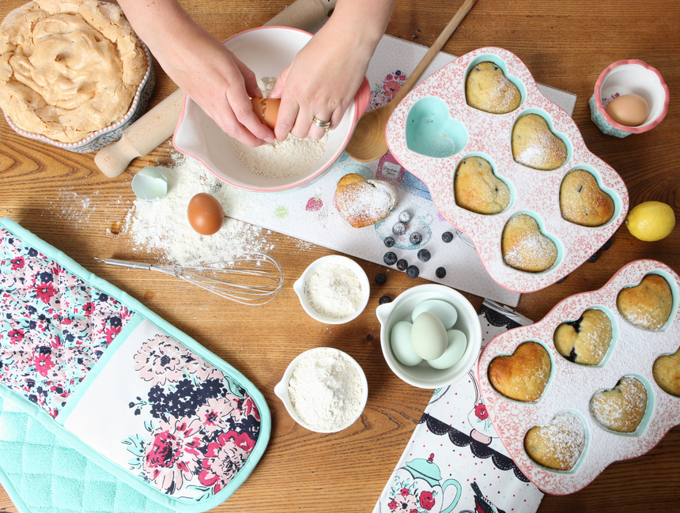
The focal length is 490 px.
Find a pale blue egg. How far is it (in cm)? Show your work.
Location: (428, 336)
Endpoints: (425, 311), (432, 359)
Apparent span = sqrt((432 - 425)^2 + (359 - 311)^2) = 49 px
Real span: about 5.1 cm
Distance = focal length * real span / apparent span = 490 * 5.1 / 49 = 51.0 cm
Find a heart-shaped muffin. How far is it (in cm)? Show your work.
Location: (557, 442)
Endpoints: (529, 457), (584, 427)
Apparent span = sqrt((584 - 529)^2 + (457 - 427)^2) = 63 px
Real span: about 7.0 cm
Distance = focal length * real span / apparent span = 490 * 7.0 / 63 = 54.4 cm
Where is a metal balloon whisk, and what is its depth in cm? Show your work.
Location: (226, 275)
Endpoints: (95, 259), (281, 281)
Apparent span = sqrt((281 - 95)^2 + (281 - 259)^2) = 187 px
Real span: about 24.1 cm
Distance = focal length * real span / apparent span = 490 * 24.1 / 187 = 63.1 cm
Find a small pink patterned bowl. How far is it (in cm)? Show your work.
Location: (629, 84)
Endpoints: (591, 115), (663, 77)
Apparent span = sqrt((663 - 591)^2 + (115 - 77)^2) = 81 px
Real span: about 10.0 cm
Distance = focal length * real span / apparent span = 490 * 10.0 / 81 = 60.5 cm
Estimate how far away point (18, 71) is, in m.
0.57
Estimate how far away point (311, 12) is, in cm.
61.4
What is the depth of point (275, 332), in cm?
62.5
